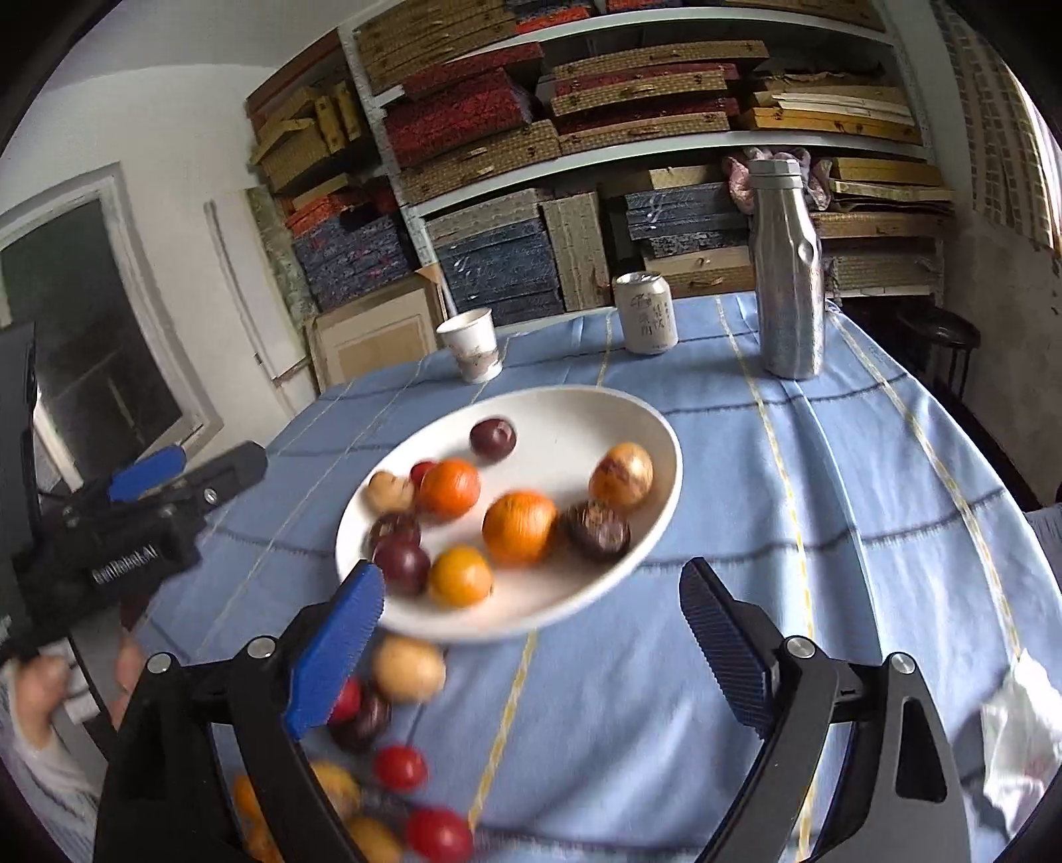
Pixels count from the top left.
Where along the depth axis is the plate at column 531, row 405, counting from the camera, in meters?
0.379m
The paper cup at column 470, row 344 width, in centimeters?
6.3cm
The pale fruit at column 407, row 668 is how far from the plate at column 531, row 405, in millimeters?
256mm
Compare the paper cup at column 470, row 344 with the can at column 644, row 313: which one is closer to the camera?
the can
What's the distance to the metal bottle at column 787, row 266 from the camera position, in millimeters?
284mm
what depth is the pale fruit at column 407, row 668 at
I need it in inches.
7.3in
